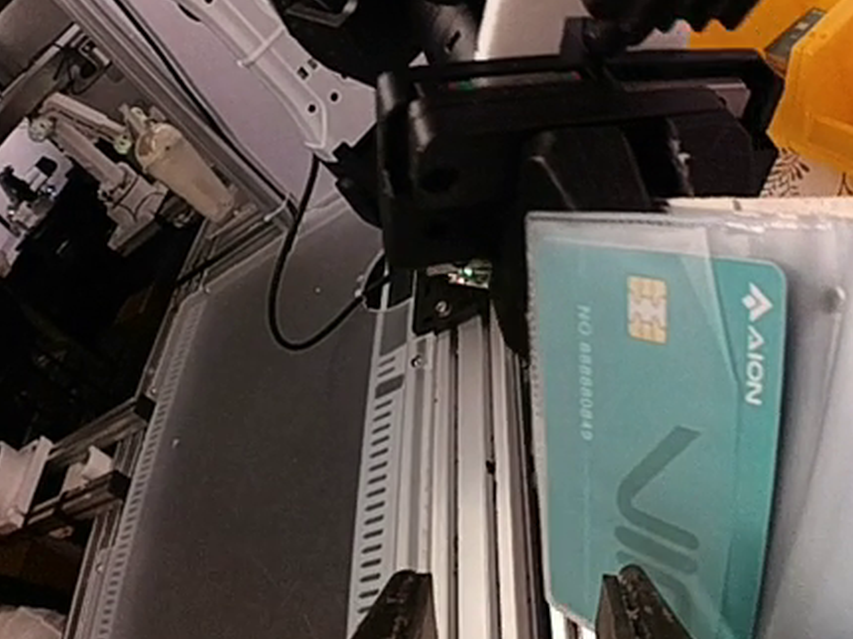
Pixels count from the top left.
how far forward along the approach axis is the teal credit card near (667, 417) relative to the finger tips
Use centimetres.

2.7 centimetres

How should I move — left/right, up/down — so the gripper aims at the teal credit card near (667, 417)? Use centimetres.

Right 2.6 centimetres and up 1.3 centimetres

